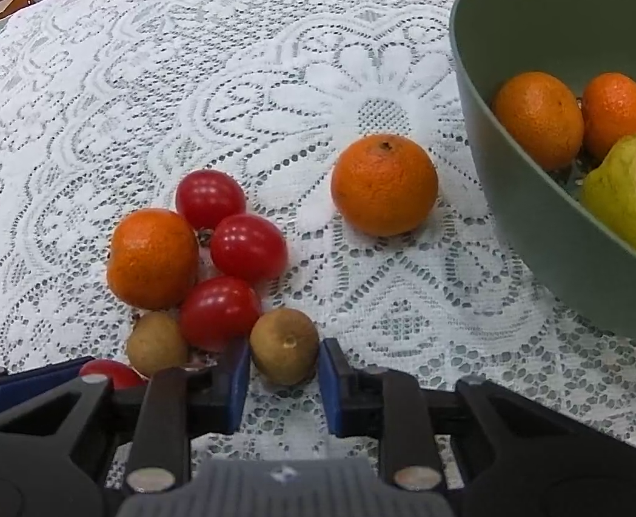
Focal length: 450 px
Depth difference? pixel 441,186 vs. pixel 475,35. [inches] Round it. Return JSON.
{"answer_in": 2}

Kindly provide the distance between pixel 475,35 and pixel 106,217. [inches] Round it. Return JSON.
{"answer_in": 8}

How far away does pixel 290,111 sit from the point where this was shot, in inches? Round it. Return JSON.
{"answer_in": 10}

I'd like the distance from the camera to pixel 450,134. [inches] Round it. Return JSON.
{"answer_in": 9}

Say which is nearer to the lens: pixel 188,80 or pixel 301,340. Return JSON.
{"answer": "pixel 301,340"}

